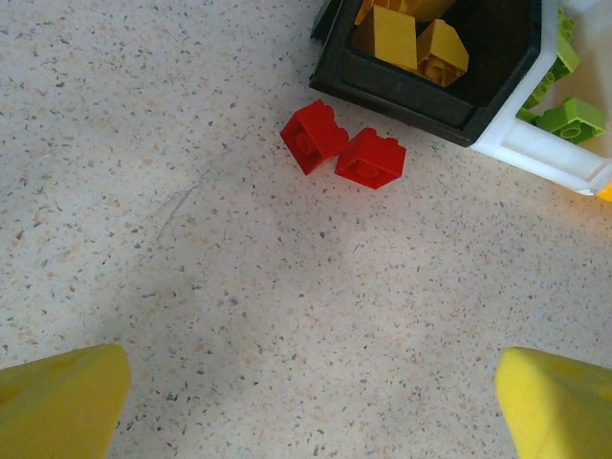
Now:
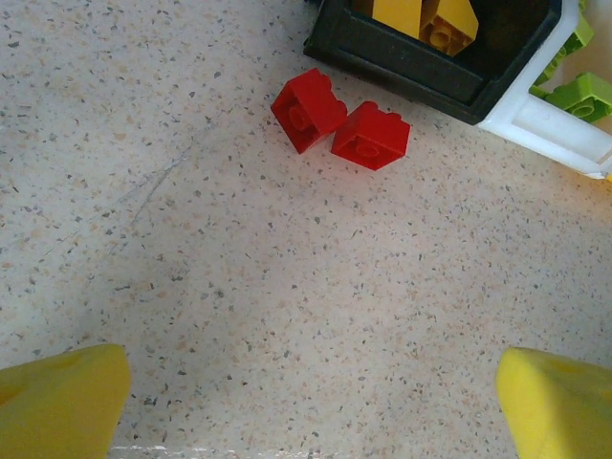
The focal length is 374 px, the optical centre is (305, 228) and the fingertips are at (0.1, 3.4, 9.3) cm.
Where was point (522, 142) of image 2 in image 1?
[514, 162]
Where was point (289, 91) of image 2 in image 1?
[296, 120]
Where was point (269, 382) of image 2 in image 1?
[278, 383]
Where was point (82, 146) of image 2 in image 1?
[115, 171]
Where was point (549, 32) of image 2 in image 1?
[531, 64]
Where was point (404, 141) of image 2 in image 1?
[400, 163]
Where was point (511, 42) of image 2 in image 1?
[498, 73]
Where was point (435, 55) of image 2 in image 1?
[428, 86]
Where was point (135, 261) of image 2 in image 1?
[160, 271]
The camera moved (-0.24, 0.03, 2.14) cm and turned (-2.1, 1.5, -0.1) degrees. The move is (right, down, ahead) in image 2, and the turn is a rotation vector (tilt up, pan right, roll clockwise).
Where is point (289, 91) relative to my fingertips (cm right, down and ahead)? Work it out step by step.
Same point in image 1: (296, 120)
Lens distortion: small
Without the rotation = (296, 120) rotated by (2.1, -1.5, 0.1) degrees = (286, 105)
Shift in y = 105 - 91 = 14 px
Pixels from centre = 105 - 228 = -123 px
Depth = (focal length × move down - pixels from centre × move ahead) / shift = (374 × 0.03 - (-123) × 2.14) / 14 = (11.22 - (-263.22)) / 14 = 274.44 / 14 = 19.6 cm
Right of the camera = (x - centre x) × depth / focal length = (289 - 305) × 19.6 / 374 = -0.8 cm
Down from the camera = (y - centre y) × depth / focal length = (91 - 228) × 19.6 / 374 = -7.2 cm
From the fingertips = (right, down, depth) - fingertips = (-0.8, -7.2, 19.6) - (0.1, 3.4, 9.3) = (-0.9, -10.6, 10.3) cm
Would closing now pinch that exact spot? no
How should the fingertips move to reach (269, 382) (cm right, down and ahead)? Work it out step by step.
Same point in image 1: (278, 383)
Lens distortion: small
Without the rotation = (278, 383) rotated by (2.1, -1.5, 0.1) degrees = (268, 367)
Shift in y = 367 - 382 = -15 px
Pixels from centre = 367 - 228 = 139 px
Depth = (focal length × move down - pixels from centre × move ahead) / shift = (374 × 0.03 - 139 × 2.14) / (-15) = (11.22 - 297.46) / (-15) = -286.24 / (-15) = 19.1 cm
Right of the camera = (x - centre x) × depth / focal length = (269 - 305) × 19.1 / 374 = -1.8 cm
Down from the camera = (y - centre y) × depth / focal length = (382 - 228) × 19.1 / 374 = 7.9 cm
From the fingertips = (right, down, depth) - fingertips = (-1.8, 7.9, 19.1) - (0.1, 3.4, 9.3) = (-1.9, 4.5, 9.8) cm
Would closing now pinch that exact spot? no
